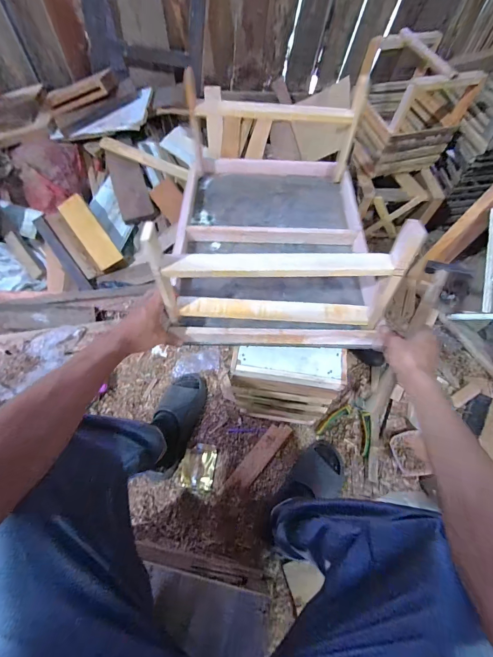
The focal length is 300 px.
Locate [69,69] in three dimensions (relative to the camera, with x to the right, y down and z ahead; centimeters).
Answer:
(-60.0, -87.6, 102.7)

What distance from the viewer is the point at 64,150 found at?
1001 mm

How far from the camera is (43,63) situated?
1.014 m

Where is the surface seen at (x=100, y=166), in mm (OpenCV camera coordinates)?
(-515, -573, 1073)

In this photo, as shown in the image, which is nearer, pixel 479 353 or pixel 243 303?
pixel 243 303

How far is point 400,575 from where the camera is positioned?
0.312 metres

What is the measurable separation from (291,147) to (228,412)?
0.913 meters

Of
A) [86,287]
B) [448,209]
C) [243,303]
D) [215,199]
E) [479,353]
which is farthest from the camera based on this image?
[448,209]

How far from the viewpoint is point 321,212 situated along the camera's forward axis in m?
0.689

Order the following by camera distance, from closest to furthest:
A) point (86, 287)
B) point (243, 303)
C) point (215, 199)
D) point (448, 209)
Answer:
point (243, 303) → point (215, 199) → point (86, 287) → point (448, 209)

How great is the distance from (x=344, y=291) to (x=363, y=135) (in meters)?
0.635

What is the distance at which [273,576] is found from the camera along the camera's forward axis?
62.4cm

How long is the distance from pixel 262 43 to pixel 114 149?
66.3cm

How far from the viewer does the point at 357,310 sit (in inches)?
20.26

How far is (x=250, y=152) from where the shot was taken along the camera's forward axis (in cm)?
104.4

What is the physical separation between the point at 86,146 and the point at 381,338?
3.690 ft

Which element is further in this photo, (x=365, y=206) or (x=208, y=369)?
(x=365, y=206)

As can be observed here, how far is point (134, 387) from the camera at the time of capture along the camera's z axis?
824mm

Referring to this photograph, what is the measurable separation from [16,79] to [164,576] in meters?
1.496

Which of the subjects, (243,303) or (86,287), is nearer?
(243,303)

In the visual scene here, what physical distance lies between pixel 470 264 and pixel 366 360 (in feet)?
2.166

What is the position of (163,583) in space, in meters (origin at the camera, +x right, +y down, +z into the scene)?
(-0.125, 0.387, 0.460)

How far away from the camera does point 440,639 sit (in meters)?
0.260
